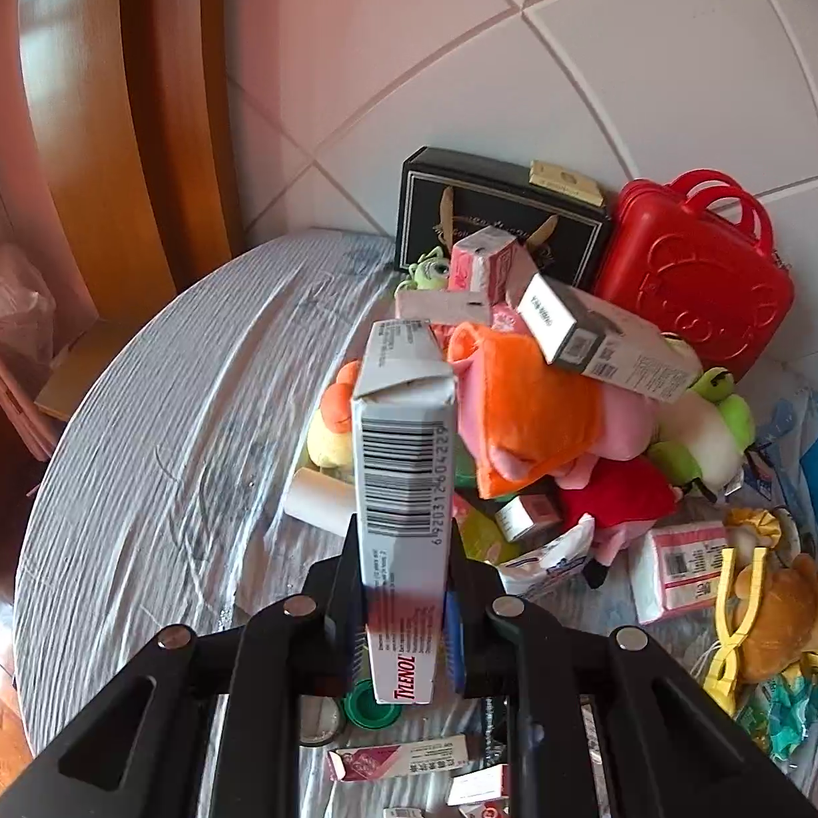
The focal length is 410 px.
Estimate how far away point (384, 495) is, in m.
0.07
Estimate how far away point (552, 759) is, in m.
0.04
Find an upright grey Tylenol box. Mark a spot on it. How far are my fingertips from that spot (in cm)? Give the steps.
Where the fingertips would meet: pixel (398, 531), depth ≈ 13.1 cm
Upright grey Tylenol box: pixel (401, 480), depth ≈ 7.3 cm
Forward = object depth − fingertip depth = 7.3 − 13.1 = -5.8 cm
Right of the fingertips ≈ 0.1 cm
Down from the fingertips ≈ -2.5 cm
Straight-line distance = √(forward² + right² + down²) = √((-5.8)² + 0.1² + (-2.5)²) = 6.3 cm
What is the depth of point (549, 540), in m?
0.35
